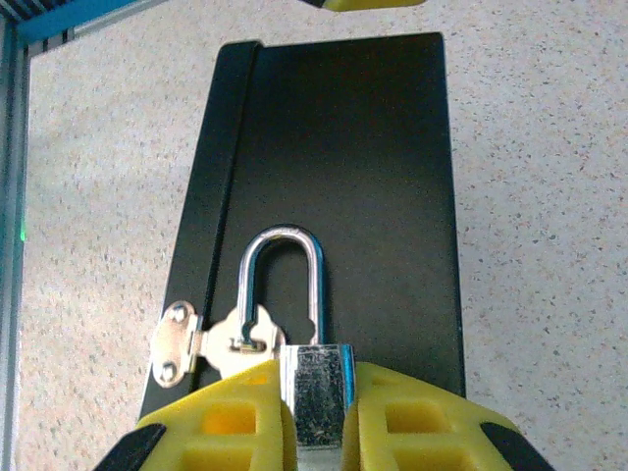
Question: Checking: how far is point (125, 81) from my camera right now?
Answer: 42.9 cm

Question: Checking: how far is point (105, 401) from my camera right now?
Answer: 29.6 cm

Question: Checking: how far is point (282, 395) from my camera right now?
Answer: 7.3 cm

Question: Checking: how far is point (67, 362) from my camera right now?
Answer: 31.5 cm

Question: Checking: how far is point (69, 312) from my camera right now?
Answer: 33.3 cm

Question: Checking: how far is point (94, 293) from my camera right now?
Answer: 33.4 cm

